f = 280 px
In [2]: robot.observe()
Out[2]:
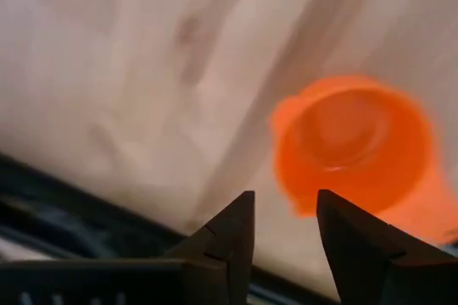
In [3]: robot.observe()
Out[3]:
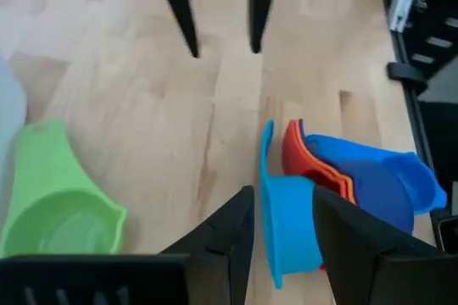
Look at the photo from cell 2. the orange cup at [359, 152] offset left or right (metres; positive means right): +0.055
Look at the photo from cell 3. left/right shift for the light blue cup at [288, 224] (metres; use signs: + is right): +0.007
